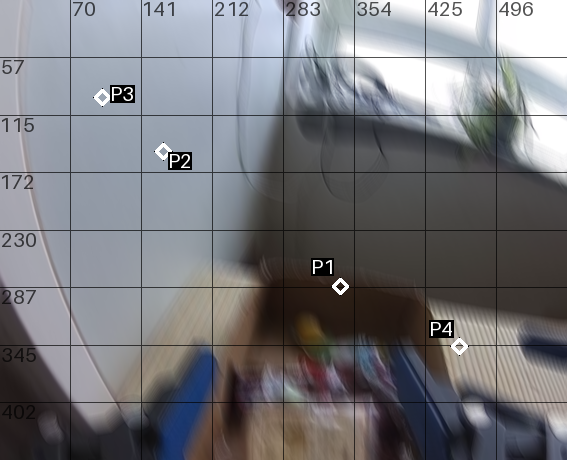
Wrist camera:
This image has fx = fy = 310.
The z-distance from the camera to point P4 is 30.4 centimetres.
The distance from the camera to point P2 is 26.2 centimetres.
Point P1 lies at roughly 30.5 centimetres from the camera.
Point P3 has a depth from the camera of 16.5 centimetres.
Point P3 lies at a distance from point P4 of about 41.6 centimetres.
